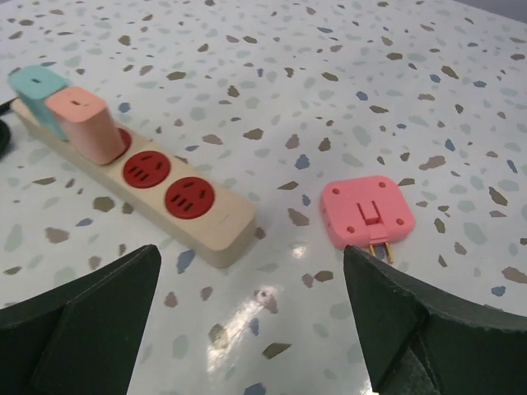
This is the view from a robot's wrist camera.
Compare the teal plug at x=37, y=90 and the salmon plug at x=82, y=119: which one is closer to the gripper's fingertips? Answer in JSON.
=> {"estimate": "salmon plug"}
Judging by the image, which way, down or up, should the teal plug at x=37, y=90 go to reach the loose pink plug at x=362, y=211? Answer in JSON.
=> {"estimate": "down"}
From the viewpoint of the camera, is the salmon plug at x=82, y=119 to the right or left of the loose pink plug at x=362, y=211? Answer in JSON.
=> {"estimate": "left"}
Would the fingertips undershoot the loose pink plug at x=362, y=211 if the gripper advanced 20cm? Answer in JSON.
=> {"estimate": false}
